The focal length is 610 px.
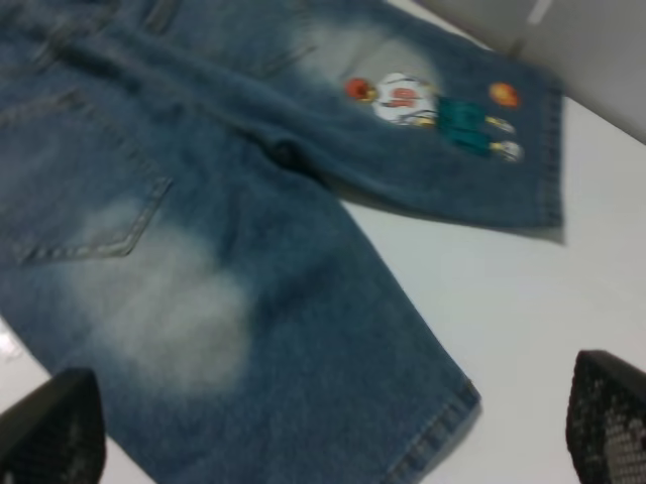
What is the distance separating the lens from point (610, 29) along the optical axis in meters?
0.523

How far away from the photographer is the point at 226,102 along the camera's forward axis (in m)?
0.481

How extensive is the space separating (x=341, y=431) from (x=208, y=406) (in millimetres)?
84

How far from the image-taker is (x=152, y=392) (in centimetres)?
37.4

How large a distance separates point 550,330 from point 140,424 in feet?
0.964

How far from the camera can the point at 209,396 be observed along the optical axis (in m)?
0.379

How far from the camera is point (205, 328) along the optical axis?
15.73 inches

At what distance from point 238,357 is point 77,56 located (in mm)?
267

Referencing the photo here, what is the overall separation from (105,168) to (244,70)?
0.143m

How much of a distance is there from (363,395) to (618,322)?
0.216m

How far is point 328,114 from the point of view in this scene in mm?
501

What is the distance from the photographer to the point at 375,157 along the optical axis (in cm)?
48.8

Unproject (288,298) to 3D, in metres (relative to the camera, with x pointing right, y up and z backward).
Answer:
(-0.026, -0.039, -0.421)

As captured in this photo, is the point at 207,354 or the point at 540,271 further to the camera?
the point at 540,271

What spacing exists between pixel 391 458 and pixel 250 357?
4.26 inches

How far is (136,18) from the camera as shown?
50.5 centimetres

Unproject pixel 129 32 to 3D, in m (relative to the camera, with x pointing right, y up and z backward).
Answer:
(-0.156, 0.168, -0.496)

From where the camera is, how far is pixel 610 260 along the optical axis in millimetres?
502

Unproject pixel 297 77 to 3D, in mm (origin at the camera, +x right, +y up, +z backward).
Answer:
(-24, 138, -514)

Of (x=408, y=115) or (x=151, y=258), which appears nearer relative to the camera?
(x=151, y=258)
